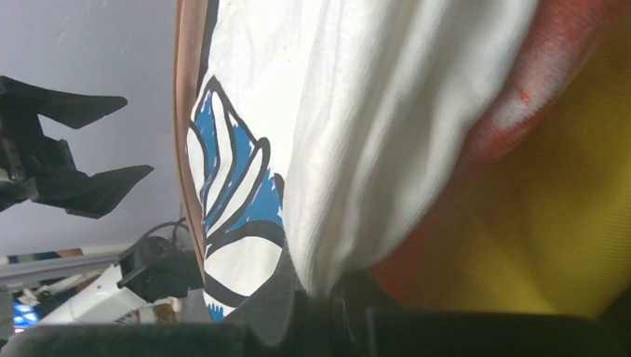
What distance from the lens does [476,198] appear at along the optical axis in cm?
13.5

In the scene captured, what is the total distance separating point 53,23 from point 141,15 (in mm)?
127

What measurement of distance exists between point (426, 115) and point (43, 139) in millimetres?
466

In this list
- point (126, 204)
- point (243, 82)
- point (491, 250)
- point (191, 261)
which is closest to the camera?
point (491, 250)

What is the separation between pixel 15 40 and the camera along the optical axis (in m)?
0.627

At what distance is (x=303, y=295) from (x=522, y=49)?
7.9 centimetres

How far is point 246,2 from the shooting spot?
0.829ft

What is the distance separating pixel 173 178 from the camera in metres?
0.898

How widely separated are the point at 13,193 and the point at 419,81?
0.463m

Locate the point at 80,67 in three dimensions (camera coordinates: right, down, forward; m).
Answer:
(-0.390, -0.184, 0.687)

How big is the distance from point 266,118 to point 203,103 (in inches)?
3.81

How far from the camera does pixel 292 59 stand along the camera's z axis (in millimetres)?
196

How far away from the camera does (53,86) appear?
2.252ft

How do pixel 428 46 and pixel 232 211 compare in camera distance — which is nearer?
pixel 428 46

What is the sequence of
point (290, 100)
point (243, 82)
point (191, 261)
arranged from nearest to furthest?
1. point (290, 100)
2. point (243, 82)
3. point (191, 261)

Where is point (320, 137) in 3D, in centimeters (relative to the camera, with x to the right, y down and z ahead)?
(0.1, -1.0, 9.7)

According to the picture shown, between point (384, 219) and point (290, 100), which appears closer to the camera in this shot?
point (384, 219)

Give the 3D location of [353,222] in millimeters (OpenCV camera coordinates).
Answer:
(10, 11, 101)

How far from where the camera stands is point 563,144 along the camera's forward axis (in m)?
0.121

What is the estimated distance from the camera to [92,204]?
17.37 inches

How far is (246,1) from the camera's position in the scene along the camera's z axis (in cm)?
25.3

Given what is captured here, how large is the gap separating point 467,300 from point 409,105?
0.259 feet

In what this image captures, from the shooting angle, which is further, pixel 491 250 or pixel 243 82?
pixel 243 82
